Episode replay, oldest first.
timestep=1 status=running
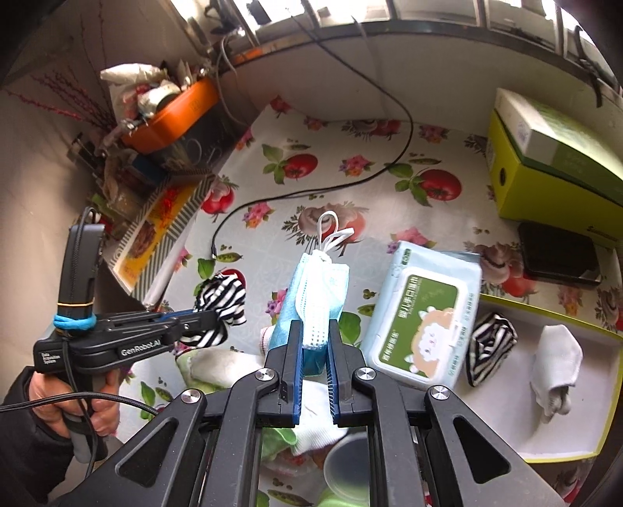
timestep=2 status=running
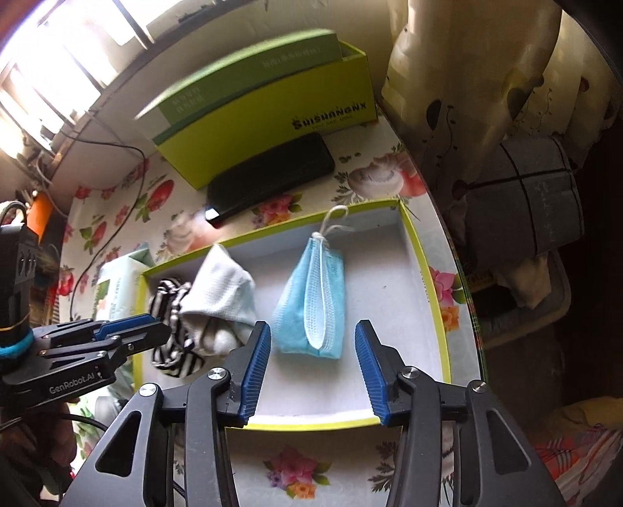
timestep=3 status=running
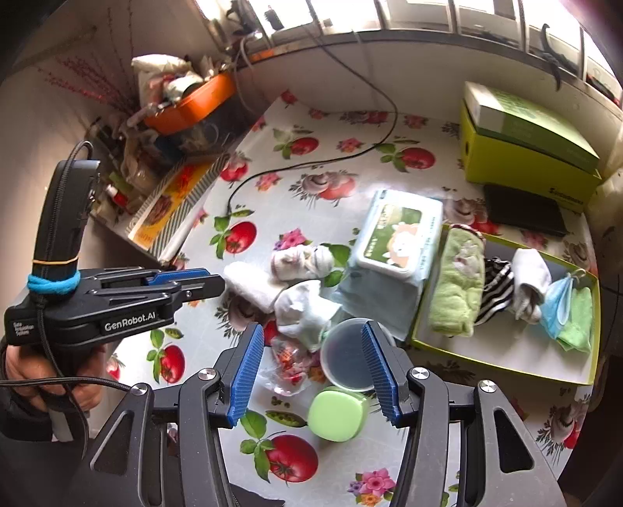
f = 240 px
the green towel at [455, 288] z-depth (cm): 20.7
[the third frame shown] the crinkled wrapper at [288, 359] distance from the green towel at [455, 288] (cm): 19.5
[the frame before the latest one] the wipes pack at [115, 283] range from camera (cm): 20.2
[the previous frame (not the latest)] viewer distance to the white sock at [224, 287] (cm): 16.2
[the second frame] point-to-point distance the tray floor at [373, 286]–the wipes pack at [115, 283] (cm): 26.8
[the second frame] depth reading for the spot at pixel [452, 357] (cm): 14.3
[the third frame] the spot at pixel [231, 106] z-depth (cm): 55.8
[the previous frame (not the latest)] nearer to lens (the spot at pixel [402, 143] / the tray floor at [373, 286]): tray floor at [373, 286]
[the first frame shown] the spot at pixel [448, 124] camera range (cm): 33.3
